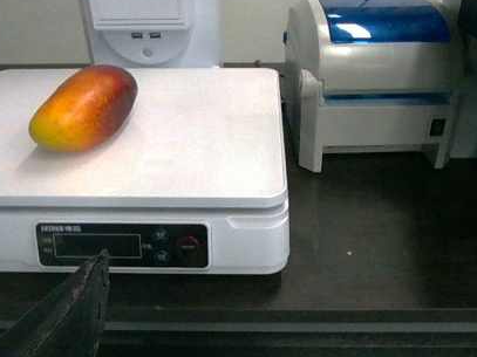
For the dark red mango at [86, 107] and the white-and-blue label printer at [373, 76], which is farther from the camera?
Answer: The white-and-blue label printer.
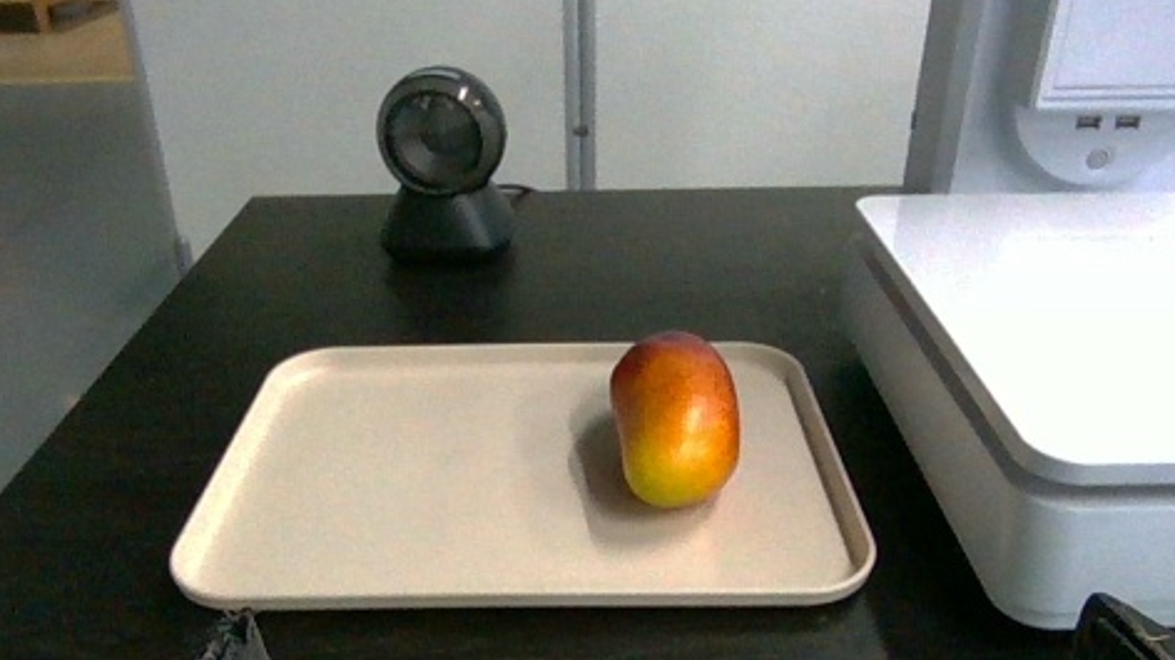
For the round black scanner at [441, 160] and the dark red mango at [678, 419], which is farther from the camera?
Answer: The round black scanner.
